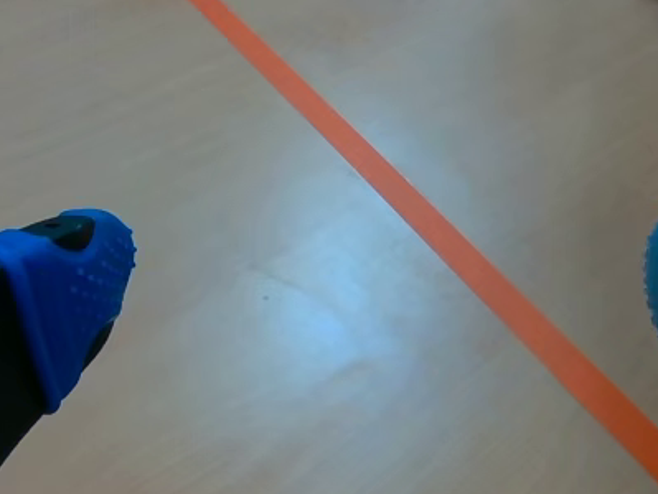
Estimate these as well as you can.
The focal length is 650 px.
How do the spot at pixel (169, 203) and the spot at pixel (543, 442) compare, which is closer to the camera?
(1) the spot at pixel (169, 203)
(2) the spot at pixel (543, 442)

2

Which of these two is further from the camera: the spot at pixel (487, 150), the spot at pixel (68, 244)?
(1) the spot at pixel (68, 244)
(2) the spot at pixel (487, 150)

2

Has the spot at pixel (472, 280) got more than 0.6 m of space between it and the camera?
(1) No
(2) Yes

1

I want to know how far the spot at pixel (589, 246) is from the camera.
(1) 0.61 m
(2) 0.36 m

2

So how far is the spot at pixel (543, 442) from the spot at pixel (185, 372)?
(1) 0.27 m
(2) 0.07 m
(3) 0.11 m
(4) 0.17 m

4

